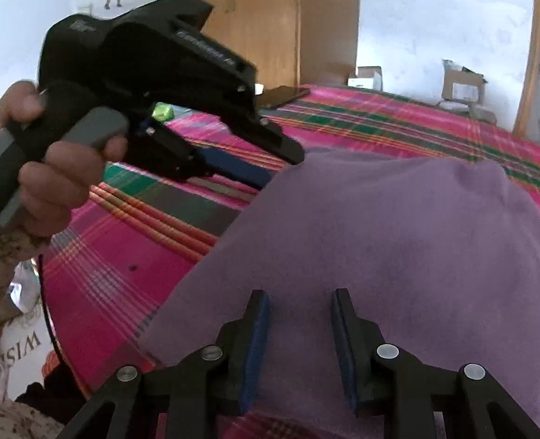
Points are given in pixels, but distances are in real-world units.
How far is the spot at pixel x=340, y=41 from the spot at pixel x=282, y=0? About 44.4 cm.
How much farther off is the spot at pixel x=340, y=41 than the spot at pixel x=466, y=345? About 119.9 cm further away.
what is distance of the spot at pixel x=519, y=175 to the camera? 29.5 cm or so.
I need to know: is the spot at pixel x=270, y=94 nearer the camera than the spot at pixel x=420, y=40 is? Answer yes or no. Yes
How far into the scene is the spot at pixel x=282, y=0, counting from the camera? About 99.7 cm.
